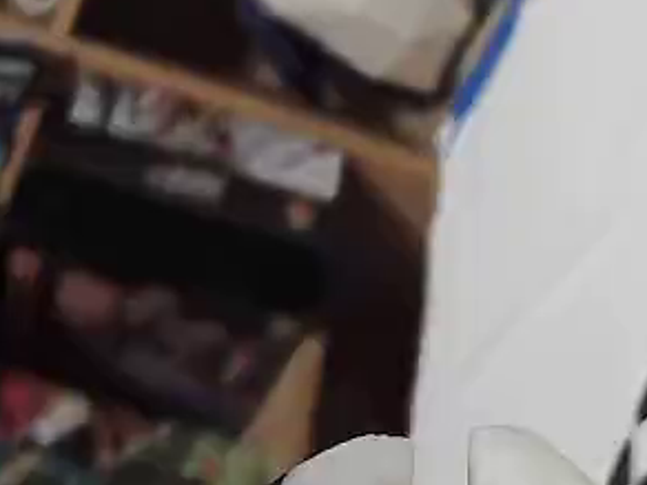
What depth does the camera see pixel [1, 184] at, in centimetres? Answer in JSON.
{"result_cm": 115.6}
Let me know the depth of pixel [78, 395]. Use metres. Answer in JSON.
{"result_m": 1.160}
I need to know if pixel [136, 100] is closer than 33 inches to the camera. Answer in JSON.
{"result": false}
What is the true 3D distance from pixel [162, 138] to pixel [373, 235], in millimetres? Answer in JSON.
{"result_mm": 258}
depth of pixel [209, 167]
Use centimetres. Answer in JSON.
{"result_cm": 122.2}
